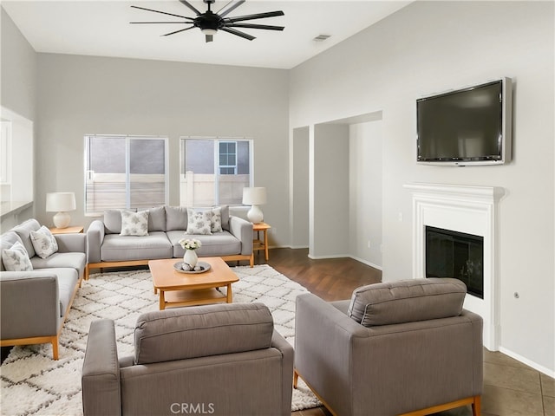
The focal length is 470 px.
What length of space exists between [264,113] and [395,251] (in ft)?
13.0

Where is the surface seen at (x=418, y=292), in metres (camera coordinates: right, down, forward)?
(0.76, 0.46, 2.54)

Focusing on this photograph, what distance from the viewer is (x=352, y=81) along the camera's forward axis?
6.26m

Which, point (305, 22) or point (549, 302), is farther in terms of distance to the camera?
point (305, 22)

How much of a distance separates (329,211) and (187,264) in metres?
3.16

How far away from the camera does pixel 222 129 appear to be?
8.10m

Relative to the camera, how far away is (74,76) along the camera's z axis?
286 inches

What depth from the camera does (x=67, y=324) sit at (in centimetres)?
429

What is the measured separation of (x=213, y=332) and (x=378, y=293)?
35.7 inches

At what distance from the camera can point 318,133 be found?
7441 mm

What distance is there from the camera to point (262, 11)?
5.28 m

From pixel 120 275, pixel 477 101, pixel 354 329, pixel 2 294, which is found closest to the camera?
pixel 354 329

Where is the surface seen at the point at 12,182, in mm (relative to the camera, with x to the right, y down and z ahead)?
(-3614, -349, 6418)

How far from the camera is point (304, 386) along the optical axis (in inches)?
121

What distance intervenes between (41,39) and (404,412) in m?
6.43

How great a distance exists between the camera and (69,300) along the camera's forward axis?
422cm

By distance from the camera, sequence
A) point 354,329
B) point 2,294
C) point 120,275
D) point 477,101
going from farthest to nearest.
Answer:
1. point 120,275
2. point 477,101
3. point 2,294
4. point 354,329

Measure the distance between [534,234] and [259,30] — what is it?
4.04 meters

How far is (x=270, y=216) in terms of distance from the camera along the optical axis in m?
8.41

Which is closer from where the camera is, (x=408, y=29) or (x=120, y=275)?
(x=408, y=29)

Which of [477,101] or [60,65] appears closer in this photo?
[477,101]

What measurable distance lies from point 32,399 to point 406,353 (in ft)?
7.47

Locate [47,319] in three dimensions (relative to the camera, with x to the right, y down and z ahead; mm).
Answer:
(-1708, 827, 3490)
